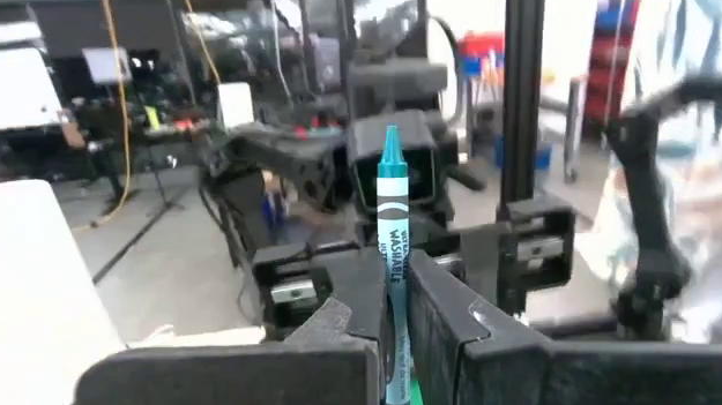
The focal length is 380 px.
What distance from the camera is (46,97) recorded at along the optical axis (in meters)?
3.017

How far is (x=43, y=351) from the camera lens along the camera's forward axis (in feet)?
1.270

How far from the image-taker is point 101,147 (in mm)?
2995

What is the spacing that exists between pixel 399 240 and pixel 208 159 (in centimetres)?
45.7

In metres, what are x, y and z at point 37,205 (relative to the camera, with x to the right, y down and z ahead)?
(-0.341, 0.004, 0.390)

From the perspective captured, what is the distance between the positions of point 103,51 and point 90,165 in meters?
0.980

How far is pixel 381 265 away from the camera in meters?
0.093

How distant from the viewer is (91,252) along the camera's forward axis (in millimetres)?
2673

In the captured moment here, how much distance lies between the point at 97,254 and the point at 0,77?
1.666m

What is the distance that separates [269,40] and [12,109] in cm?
214.0

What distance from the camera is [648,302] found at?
61.9 cm

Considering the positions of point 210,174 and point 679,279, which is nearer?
point 210,174

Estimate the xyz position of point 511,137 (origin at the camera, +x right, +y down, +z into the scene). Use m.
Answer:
(0.193, -0.083, 0.479)

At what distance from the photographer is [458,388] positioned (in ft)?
0.193

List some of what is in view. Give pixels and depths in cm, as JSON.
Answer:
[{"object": "teal crayon", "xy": [392, 242], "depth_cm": 10.0}]

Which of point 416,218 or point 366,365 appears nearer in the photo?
point 366,365

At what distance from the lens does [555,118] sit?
3481mm
